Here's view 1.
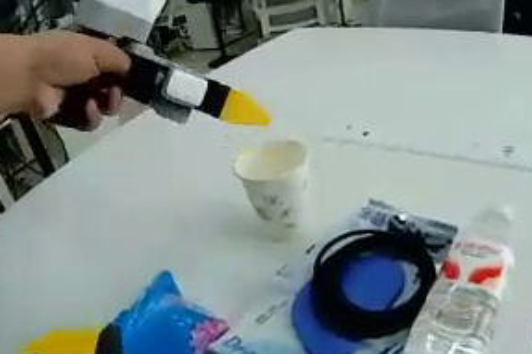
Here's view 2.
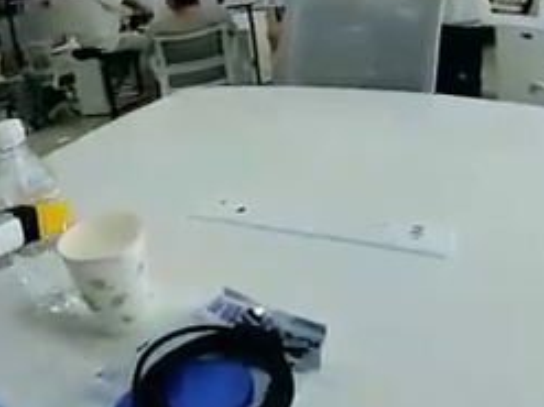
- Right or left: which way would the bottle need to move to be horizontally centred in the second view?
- Right
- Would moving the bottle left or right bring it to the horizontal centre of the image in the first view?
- Left
